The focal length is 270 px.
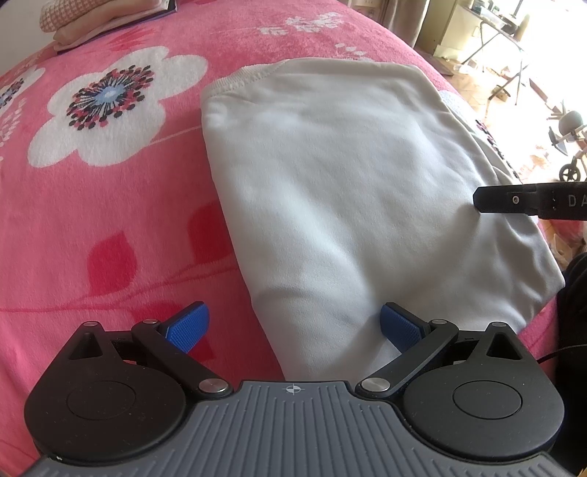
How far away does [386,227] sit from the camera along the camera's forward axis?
0.16 meters

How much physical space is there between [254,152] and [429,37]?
73.92 inches

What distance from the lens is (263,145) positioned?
17.7 centimetres

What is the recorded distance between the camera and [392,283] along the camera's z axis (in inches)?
5.65

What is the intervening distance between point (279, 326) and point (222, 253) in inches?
2.56

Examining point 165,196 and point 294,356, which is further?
point 165,196

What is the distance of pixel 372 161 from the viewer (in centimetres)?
17.5

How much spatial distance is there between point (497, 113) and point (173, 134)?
181.1 cm

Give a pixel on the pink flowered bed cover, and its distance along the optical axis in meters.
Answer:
[109,238], 0.170 meters

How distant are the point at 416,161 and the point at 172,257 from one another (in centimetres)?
18.0

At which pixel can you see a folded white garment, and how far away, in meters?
[330, 183], 0.168 meters

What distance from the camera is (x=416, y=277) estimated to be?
14.4cm

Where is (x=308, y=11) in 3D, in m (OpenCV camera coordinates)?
(0.024, -0.397, 0.349)

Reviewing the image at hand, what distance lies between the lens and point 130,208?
7.12 inches

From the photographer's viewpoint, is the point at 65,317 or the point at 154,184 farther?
the point at 154,184

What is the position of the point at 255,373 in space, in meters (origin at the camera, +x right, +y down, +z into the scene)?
(-0.023, 0.076, 0.147)

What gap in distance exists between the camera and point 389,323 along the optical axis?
4.85 inches

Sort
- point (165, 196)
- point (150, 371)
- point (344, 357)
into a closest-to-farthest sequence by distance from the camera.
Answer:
point (150, 371) → point (344, 357) → point (165, 196)

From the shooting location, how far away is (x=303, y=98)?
20.4 cm
